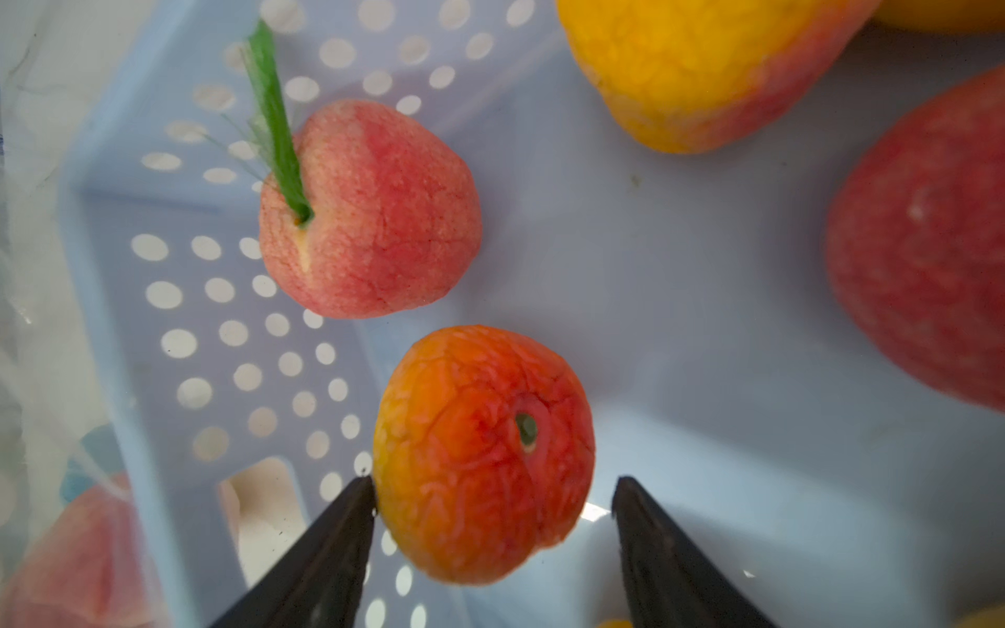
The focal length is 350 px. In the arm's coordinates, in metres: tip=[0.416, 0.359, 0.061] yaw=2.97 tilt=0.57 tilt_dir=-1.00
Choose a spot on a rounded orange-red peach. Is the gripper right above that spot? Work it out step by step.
Rounded orange-red peach: pixel (483, 439)
Spot straight below the gripper: (493, 501)
Offset right in the picture ≈ 0.005 m (as if seen from straight overhead; perspective puts the point's pixel left of the landing spot)
Offset up in the picture ≈ 0.024 m
Picture right, in the arm's axes = (cos(yaw), sin(yaw)) = (cos(2.97), sin(2.97)) = (-0.985, 0.171)
Picture up, in the arm's axes = (-sin(yaw), cos(yaw)) = (-0.171, -0.985)
Move = offset right · picture right + offset up · picture up = 0.005 · (-0.985, 0.171) + 0.024 · (-0.171, -0.985) = (-0.009, -0.023) m
New position = tip + move = (0.416, 0.359) + (-0.009, -0.023) = (0.407, 0.336) m
Length of the move = √((-0.009)² + (-0.023)²) = 0.025 m
Lined up (within 0.02 m)? 0.025 ≥ 0.02, so no
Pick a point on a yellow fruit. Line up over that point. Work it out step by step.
Yellow fruit: pixel (696, 68)
Spot straight below the gripper: (493, 501)
Offset right in the picture ≈ 0.043 m
Offset up in the picture ≈ 0.089 m
Picture right, in the arm's axes = (cos(yaw), sin(yaw)) = (cos(2.97), sin(2.97)) = (-0.985, 0.171)
Picture up, in the arm's axes = (-sin(yaw), cos(yaw)) = (-0.171, -0.985)
Move = offset right · picture right + offset up · picture up = 0.043 · (-0.985, 0.171) + 0.089 · (-0.171, -0.985) = (-0.058, -0.080) m
New position = tip + move = (0.416, 0.359) + (-0.058, -0.080) = (0.358, 0.279) m
Length of the move = √((-0.058)² + (-0.080)²) = 0.099 m
Lined up before the move (within 0.02 m)? 0.099 ≥ 0.02, so no
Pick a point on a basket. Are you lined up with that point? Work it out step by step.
Basket: pixel (647, 260)
Spot straight below the gripper: (493, 501)
Offset right in the picture ≈ 0.037 m
Offset up in the picture ≈ 0.062 m
Picture right, in the arm's axes = (cos(yaw), sin(yaw)) = (cos(2.97), sin(2.97)) = (-0.985, 0.171)
Picture up, in the arm's axes = (-sin(yaw), cos(yaw)) = (-0.171, -0.985)
Move = offset right · picture right + offset up · picture up = 0.037 · (-0.985, 0.171) + 0.062 · (-0.171, -0.985) = (-0.047, -0.055) m
New position = tip + move = (0.416, 0.359) + (-0.047, -0.055) = (0.369, 0.304) m
Length of the move = √((-0.047)² + (-0.055)²) = 0.072 m
Lined up (within 0.02 m)? 0.072 ≥ 0.02, so no
